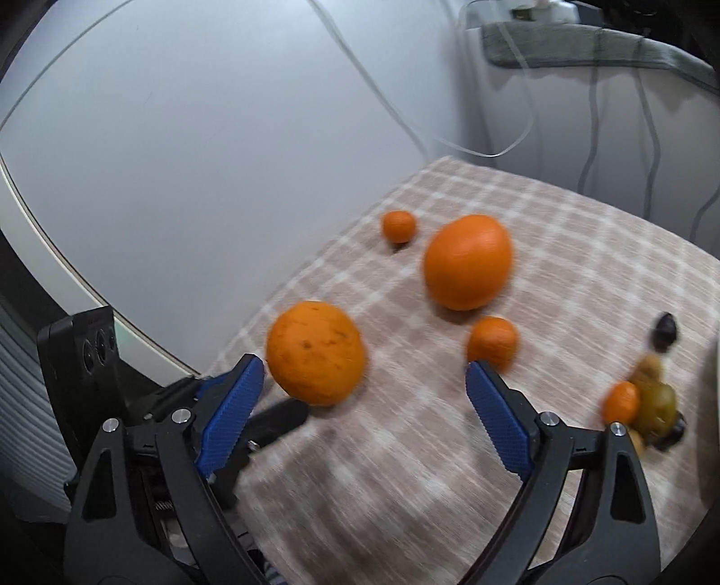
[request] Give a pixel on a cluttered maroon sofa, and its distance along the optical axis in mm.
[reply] I can't spot any cluttered maroon sofa.
[request] Camera distance of the spot at pixel (192, 437) (mm)? Answer in a sentence.
[reply] The photo places the spot at pixel (192, 437) at a depth of 62mm.
[request] distance camera the spot at pixel (350, 483)
[mm] Answer in a sentence.
[reply] From where the picture was taken, the spot at pixel (350, 483) is about 146mm away.
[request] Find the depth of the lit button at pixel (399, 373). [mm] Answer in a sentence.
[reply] I can't answer that: there isn't a lit button in the photo.
[request] Find a mandarin. Give the pixel, then the depth in mm.
[reply] (492, 344), 147mm
